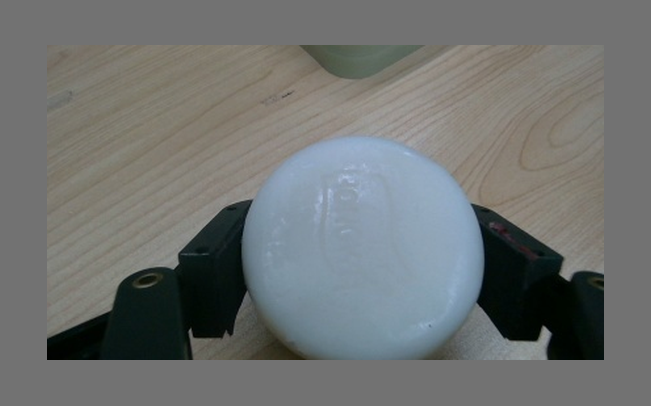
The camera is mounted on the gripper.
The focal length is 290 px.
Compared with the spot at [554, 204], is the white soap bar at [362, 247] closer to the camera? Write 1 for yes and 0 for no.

1

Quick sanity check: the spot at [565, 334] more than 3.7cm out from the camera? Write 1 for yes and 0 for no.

1

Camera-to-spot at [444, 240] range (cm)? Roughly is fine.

It's about 7cm away.

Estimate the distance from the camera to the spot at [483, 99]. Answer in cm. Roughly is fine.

Roughly 15cm from the viewpoint.

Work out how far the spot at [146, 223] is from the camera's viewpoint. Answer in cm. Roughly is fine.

Close to 13cm.

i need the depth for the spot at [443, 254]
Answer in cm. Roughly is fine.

The depth is 7cm.

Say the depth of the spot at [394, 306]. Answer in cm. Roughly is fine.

The camera is 6cm from the spot at [394, 306].

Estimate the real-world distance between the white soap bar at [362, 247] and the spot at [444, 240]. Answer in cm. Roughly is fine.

~2cm

